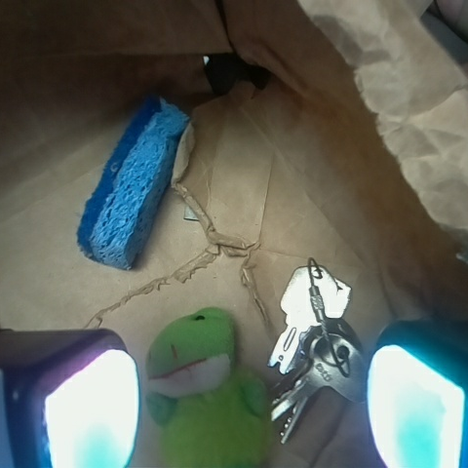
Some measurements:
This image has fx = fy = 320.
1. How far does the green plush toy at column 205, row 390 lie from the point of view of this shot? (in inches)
4
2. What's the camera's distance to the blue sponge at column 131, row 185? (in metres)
0.13
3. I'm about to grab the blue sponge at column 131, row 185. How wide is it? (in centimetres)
3
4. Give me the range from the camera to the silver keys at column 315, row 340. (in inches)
6
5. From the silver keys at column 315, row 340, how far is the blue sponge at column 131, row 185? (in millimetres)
106
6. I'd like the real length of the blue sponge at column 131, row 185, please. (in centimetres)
7
